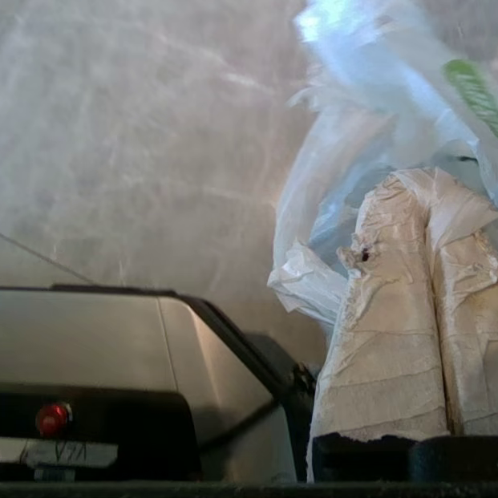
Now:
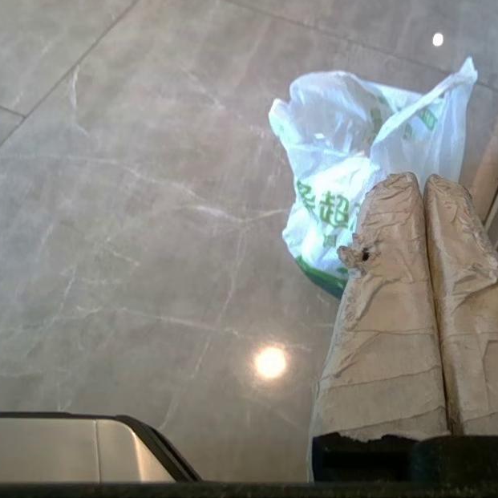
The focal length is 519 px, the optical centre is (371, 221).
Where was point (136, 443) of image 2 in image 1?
[195, 319]
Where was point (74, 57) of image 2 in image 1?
out of view
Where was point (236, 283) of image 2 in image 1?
[271, 156]
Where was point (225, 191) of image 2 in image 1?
[255, 58]
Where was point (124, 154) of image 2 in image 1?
[149, 16]
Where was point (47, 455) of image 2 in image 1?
[121, 326]
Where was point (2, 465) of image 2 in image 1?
[86, 332]
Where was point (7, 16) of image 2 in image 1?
out of view
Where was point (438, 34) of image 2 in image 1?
out of view
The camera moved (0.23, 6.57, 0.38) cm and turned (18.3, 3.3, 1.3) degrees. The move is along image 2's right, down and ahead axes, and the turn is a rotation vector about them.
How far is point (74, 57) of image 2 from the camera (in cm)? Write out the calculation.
Match in image 1: out of view, so can't triangulate
Depth by eye: about 100.0 cm
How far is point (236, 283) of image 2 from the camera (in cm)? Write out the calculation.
Match in image 1: (271, 156)
Lens distortion: small
Without the rotation = (271, 156) rotated by (-18.3, -3.3, -1.3) degrees = (238, 326)
Disparity in y = 326 - 283 = 43 px
Pixels from centre = 326 - 221 = 105 px
Depth = (focal length * move down - pixels from centre * move ahead) / disparity = (519 * 6.57 - 105 * 0.38) / 43 = (3409.83 - 39.9) / 43 = 3369.93 / 43 = 78.4 cm
